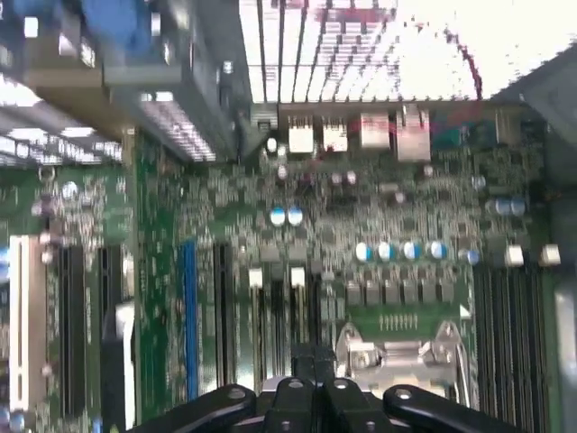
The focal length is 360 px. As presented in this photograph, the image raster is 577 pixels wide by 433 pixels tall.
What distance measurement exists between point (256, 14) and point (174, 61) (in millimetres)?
27

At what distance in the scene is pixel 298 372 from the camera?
13.7 cm

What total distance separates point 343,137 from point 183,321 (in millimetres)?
124

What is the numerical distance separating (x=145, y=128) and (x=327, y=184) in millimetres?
102

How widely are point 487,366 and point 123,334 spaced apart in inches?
7.43

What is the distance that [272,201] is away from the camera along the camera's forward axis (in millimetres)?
199

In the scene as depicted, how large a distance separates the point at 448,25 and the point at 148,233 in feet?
0.40

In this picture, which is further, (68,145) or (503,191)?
(503,191)

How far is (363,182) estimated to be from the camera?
0.20 m

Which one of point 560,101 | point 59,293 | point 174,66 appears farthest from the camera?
point 59,293

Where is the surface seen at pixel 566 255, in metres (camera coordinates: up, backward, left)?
(-0.019, -0.195, -0.154)

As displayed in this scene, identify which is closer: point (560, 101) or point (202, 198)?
point (560, 101)

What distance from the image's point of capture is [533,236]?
0.20 m

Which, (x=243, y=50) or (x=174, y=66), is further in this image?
(x=243, y=50)

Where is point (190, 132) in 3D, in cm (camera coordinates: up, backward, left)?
(3.5, -13.9, 3.8)

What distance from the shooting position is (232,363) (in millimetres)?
193

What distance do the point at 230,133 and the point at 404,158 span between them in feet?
0.28

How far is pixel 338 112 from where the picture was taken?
0.17 m

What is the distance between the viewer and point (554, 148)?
0.651 ft

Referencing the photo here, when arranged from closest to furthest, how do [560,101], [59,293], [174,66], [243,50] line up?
1. [174,66]
2. [243,50]
3. [560,101]
4. [59,293]

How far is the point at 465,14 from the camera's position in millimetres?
100

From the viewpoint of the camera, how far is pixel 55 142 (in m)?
0.15

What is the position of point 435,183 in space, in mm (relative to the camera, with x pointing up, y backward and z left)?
(22, -202, -84)
